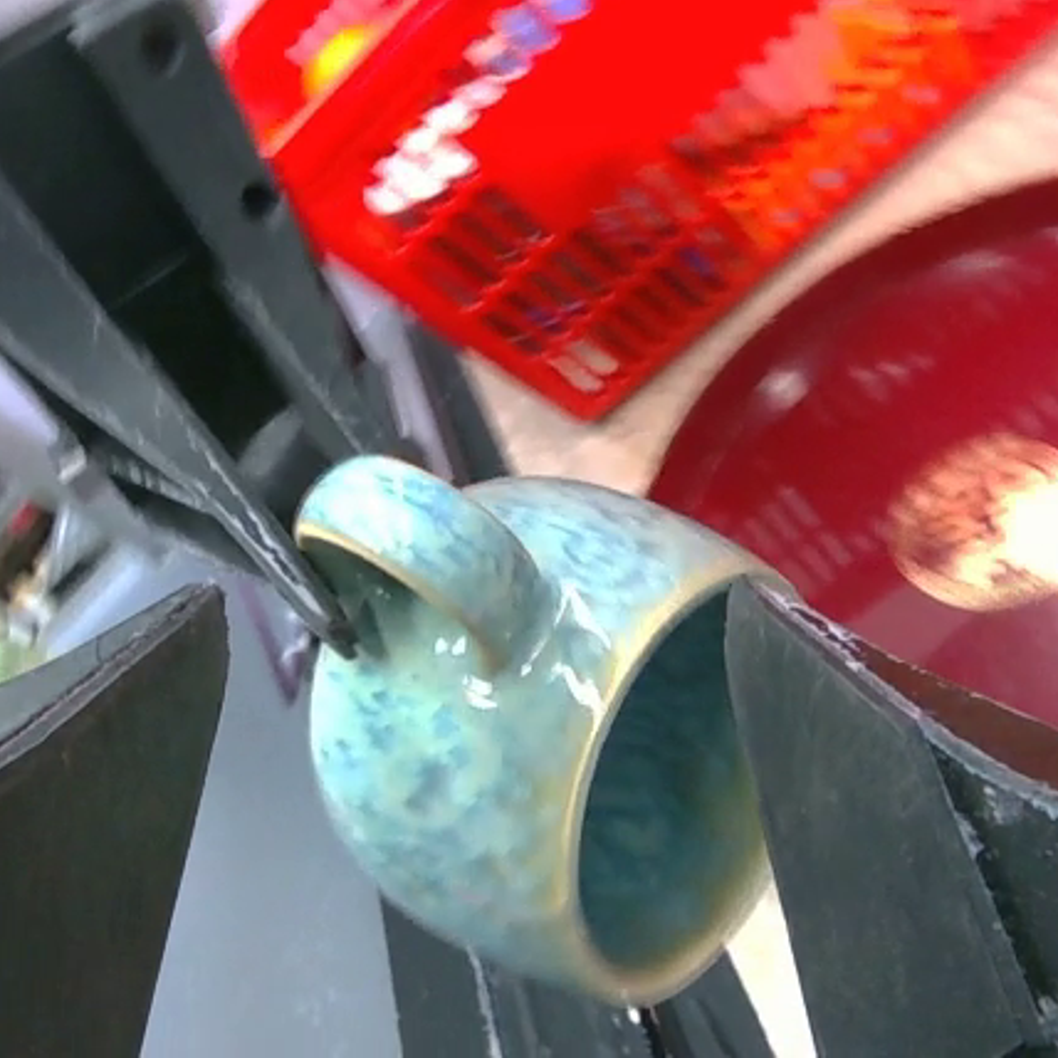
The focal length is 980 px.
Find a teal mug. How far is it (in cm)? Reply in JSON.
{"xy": [530, 762], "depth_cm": 16.6}
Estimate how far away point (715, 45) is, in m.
0.42
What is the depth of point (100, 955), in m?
0.10
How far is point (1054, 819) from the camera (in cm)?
6.0
